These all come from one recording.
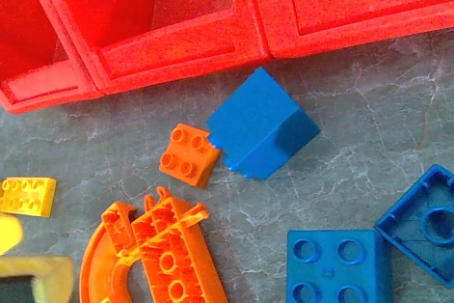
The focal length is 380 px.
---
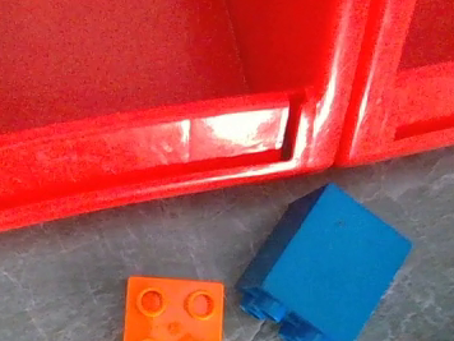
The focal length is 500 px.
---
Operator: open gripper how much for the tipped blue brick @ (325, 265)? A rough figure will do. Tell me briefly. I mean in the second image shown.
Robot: I'd say 39 mm.
